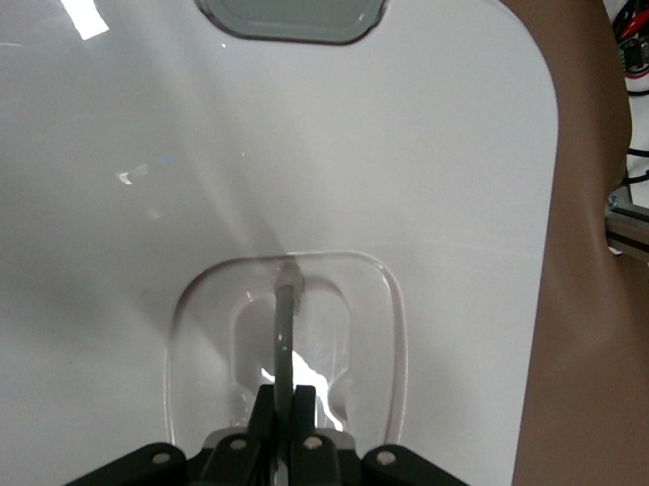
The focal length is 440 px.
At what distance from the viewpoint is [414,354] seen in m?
0.18

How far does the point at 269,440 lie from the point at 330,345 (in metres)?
0.05

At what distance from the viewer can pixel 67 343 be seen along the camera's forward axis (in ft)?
0.46

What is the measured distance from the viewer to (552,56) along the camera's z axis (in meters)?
0.45

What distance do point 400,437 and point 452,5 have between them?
17.1 centimetres

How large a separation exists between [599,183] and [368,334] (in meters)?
0.44

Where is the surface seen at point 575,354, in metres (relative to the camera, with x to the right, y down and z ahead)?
(0.326, 0.146, 0.570)

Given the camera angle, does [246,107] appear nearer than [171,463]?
No

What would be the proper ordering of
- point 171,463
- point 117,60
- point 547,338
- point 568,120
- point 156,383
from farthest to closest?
point 547,338 > point 568,120 > point 156,383 > point 117,60 > point 171,463

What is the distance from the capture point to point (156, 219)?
0.465 ft

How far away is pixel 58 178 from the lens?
129mm

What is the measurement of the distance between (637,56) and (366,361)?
483mm

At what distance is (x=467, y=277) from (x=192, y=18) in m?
0.14

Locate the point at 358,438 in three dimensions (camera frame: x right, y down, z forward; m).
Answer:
(0.014, 0.083, 0.183)

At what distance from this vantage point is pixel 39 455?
14.1cm

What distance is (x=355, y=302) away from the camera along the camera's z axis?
0.560 feet

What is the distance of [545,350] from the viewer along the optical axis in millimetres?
560

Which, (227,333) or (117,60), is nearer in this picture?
(117,60)

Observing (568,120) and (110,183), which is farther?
(568,120)

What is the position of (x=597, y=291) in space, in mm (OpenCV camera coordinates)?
(332, 59, 539)

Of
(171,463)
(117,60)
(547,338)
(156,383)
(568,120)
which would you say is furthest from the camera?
(547,338)

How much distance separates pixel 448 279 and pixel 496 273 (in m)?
0.03

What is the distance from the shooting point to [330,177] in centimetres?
15.6
